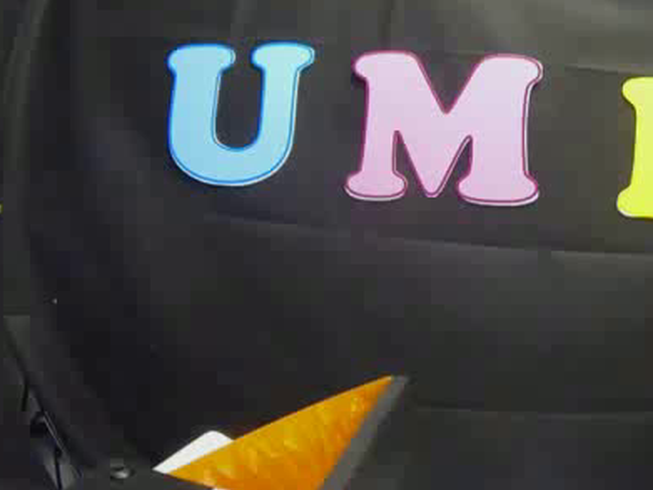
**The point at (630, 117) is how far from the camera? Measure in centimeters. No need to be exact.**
85 cm.

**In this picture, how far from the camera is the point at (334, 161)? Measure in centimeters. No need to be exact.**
104 cm.

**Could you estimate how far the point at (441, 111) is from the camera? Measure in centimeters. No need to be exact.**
96 cm.

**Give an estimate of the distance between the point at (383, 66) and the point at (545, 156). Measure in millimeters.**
373 mm.

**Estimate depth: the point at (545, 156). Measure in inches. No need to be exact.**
36 in.

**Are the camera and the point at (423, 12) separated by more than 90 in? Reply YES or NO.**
NO.

